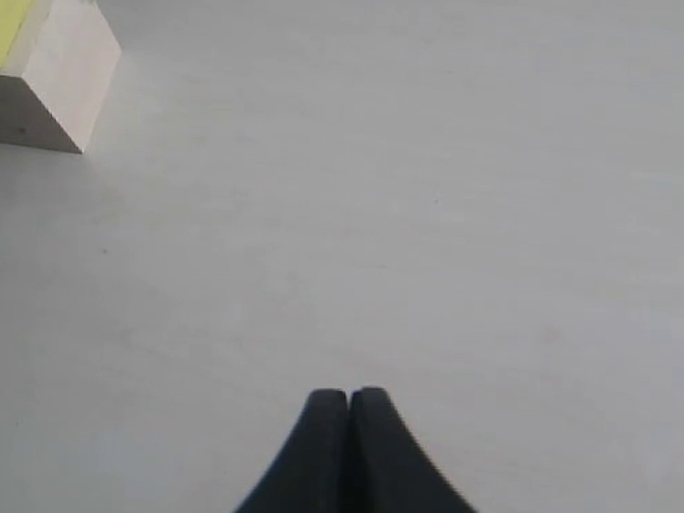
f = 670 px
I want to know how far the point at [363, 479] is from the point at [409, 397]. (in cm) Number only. 27.3
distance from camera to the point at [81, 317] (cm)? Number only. 38.4
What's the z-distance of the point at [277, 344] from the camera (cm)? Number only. 37.2
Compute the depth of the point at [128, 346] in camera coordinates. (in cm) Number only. 37.6
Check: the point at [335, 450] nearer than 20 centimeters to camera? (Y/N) Y
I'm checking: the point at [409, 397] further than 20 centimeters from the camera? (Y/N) Y
